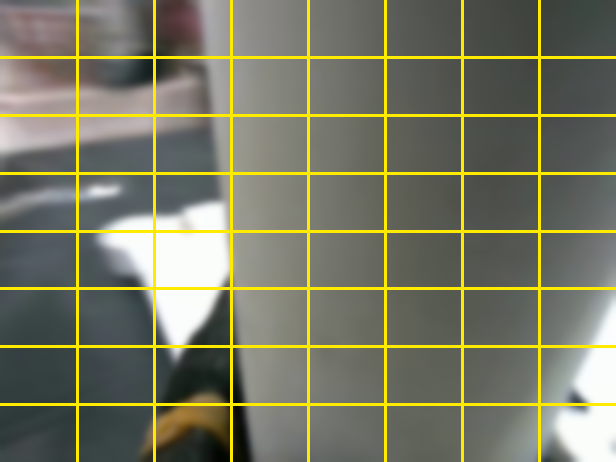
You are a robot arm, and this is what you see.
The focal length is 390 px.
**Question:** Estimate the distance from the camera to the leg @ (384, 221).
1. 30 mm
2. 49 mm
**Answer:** 2

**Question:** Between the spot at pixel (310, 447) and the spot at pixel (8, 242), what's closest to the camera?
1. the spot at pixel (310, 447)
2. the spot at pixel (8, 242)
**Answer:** 1

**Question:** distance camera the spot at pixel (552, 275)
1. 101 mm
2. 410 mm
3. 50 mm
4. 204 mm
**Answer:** 3

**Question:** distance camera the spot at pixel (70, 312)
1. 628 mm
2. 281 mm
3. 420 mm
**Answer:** 2

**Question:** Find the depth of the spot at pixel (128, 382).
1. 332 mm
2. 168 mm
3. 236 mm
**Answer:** 3

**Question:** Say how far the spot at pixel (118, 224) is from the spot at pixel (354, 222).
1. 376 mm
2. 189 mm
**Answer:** 1

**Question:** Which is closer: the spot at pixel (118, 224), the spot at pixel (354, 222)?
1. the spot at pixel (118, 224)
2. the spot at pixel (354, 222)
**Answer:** 2

